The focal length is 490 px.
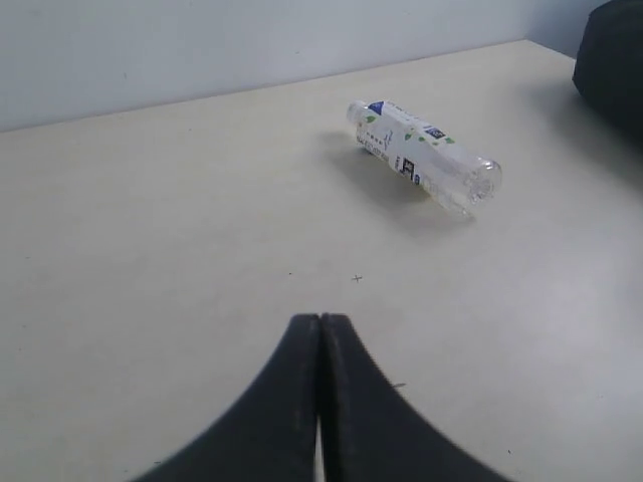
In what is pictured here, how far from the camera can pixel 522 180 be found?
1.911 feet

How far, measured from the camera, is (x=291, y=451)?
6.5 centimetres

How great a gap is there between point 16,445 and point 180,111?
1.443ft

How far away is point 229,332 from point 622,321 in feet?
1.073

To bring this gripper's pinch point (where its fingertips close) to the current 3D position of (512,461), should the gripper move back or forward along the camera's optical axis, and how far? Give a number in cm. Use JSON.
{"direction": "forward", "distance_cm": 20.0}

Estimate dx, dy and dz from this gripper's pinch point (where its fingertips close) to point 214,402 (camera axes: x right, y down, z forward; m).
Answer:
(-0.072, 0.091, 0.214)

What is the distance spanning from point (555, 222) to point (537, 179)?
82 millimetres

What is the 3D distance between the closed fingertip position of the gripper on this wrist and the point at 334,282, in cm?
30.9

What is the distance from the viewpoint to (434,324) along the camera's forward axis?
1.317 feet

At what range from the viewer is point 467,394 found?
0.355 meters

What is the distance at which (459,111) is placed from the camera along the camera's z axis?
71.3 centimetres

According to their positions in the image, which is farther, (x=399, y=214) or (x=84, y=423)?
(x=399, y=214)

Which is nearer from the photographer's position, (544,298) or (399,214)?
(544,298)

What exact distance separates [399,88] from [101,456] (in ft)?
2.047

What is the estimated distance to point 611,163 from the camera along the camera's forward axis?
631mm

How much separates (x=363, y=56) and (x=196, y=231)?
463mm

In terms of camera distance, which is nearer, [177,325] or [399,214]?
[177,325]

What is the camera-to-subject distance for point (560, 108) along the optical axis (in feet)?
2.446

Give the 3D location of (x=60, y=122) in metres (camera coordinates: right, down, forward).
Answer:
(-0.312, -0.116, 0.601)

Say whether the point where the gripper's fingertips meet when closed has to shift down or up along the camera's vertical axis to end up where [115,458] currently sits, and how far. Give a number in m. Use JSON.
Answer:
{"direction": "down", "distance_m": 0.112}

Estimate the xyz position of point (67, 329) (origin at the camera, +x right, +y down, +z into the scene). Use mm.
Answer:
(-186, 82, 369)

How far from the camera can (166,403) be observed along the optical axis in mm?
330

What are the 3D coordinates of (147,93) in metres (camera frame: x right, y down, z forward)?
(-0.221, -0.160, 0.639)

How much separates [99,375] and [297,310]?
0.149 m

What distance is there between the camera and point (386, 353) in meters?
0.375

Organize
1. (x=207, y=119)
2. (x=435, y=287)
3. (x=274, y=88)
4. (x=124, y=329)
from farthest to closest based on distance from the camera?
(x=274, y=88), (x=207, y=119), (x=435, y=287), (x=124, y=329)

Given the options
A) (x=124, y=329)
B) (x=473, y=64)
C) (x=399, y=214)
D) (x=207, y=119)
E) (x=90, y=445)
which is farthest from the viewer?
(x=473, y=64)
